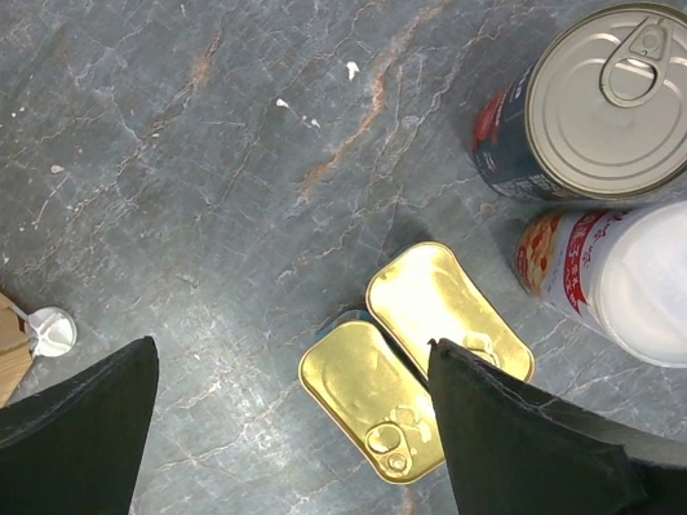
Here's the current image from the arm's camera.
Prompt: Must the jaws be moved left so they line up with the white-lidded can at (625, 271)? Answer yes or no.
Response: No

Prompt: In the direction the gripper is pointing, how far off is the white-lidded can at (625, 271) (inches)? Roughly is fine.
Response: Around 2 in

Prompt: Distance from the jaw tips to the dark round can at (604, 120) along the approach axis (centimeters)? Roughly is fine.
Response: Around 10 cm

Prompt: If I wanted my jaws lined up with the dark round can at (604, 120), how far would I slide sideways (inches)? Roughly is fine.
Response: 5 in to the right

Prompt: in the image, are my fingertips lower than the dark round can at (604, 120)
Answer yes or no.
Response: Yes

